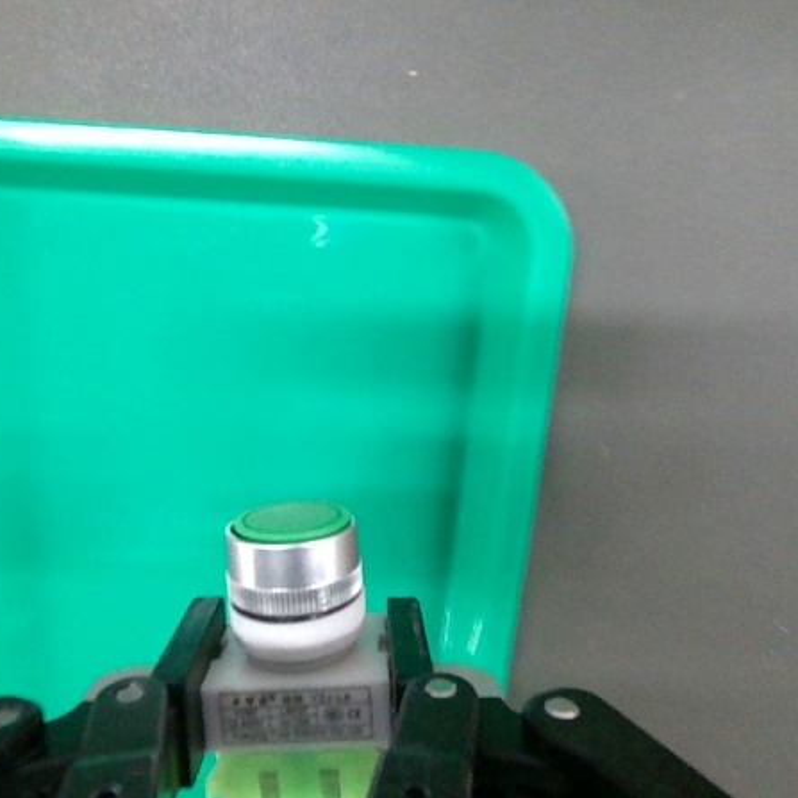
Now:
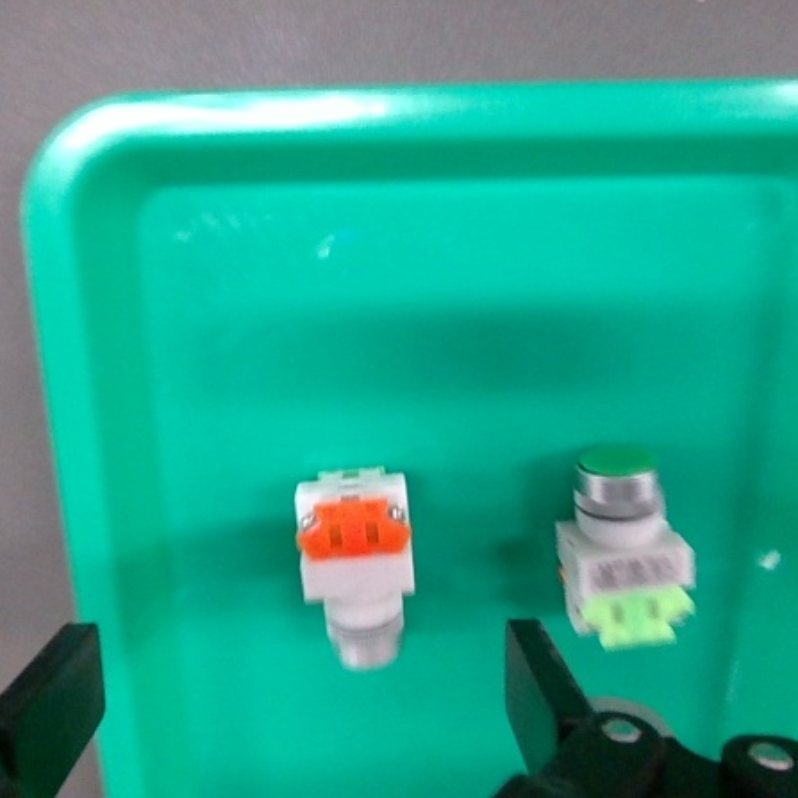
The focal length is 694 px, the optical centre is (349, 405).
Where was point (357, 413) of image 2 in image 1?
[135, 382]
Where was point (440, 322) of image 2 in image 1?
[202, 314]
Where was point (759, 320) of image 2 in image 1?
[460, 334]
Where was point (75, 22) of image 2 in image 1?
out of view
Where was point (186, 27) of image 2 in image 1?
[0, 58]
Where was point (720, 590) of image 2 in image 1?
[433, 553]
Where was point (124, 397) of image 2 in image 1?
out of view
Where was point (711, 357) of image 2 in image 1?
[422, 361]
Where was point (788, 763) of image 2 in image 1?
on the gripper
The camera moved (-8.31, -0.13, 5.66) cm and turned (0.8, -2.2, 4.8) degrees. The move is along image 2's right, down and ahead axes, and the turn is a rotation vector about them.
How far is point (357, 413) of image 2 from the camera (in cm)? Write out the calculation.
Match in image 1: (135, 382)
Lens distortion: small
With the camera's turn undone = (135, 382) rotated by (-0.8, 2.2, -4.8) degrees = (163, 409)
Parallax in x = 163 - 357 = -194 px
Pixels from centre = 163 - 349 = -186 px
Depth = (focal length × move right - pixels from centre × move ahead) / parallax = (694 × (-8.31) - (-186) × 5.66) / (-194) = (-5767.14 - (-1052.76)) / (-194) = -4714.38 / (-194) = 24.3 cm
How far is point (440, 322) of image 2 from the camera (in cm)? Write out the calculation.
Match in image 1: (202, 314)
Lens distortion: small
With the camera's turn undone = (202, 314) rotated by (-0.8, 2.2, -4.8) degrees = (223, 336)
Parallax in x = 223 - 440 = -217 px
Pixels from centre = 223 - 349 = -126 px
Depth = (focal length × move right - pixels from centre × move ahead) / parallax = (694 × (-8.31) - (-126) × 5.66) / (-217) = (-5767.14 - (-713.16)) / (-217) = -5053.98 / (-217) = 23.3 cm
